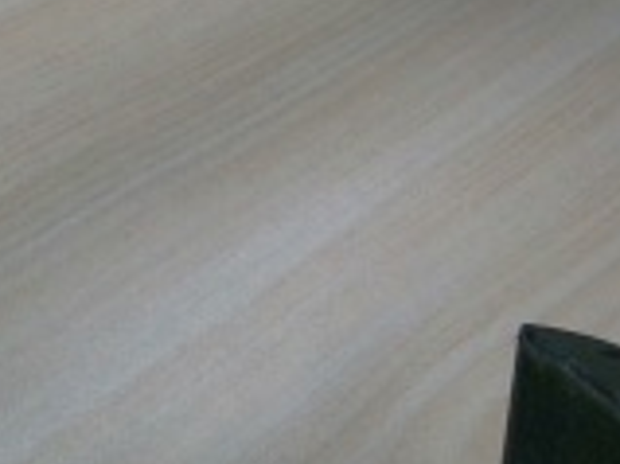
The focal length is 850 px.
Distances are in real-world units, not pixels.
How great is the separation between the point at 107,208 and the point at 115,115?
0.88 inches

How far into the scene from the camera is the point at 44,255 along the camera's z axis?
142 mm

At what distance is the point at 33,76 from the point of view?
164mm

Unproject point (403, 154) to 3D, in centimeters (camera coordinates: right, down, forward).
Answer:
(1.7, -1.5, 17.2)

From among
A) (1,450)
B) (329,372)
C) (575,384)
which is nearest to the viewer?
(575,384)

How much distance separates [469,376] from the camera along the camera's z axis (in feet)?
0.48

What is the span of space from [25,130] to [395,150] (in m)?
0.07

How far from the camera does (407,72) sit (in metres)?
0.18

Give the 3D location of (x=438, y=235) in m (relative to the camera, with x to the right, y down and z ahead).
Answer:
(0.023, 0.001, 0.162)

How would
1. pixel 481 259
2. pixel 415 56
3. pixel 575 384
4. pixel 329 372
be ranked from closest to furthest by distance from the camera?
1. pixel 575 384
2. pixel 329 372
3. pixel 481 259
4. pixel 415 56

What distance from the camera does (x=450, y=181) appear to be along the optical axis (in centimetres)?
17.0

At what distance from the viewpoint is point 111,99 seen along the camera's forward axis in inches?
6.48

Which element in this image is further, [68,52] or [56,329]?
[68,52]

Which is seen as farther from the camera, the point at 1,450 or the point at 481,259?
the point at 481,259

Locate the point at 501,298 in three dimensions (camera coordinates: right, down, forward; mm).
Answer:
(33, 12, 157)

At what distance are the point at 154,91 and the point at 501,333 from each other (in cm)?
8.0

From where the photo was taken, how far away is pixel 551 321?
0.16 metres

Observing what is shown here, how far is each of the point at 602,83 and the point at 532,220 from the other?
0.142 ft

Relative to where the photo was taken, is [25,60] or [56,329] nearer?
[56,329]

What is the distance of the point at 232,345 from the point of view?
0.459 feet

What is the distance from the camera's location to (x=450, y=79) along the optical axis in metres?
0.19

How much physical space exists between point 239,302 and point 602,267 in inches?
2.71
